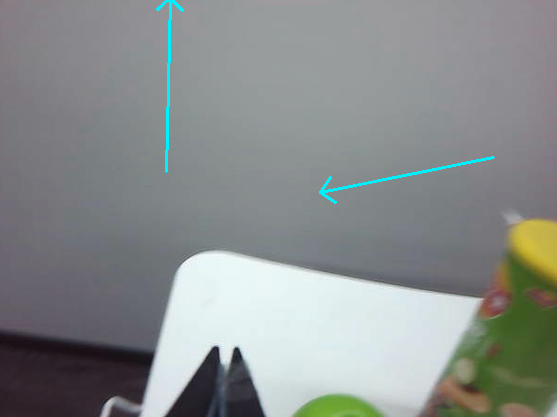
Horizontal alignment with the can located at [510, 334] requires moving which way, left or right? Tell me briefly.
From what I can see, right.
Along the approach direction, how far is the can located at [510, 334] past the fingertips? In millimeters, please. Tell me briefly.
The can located at [510, 334]: 118mm.
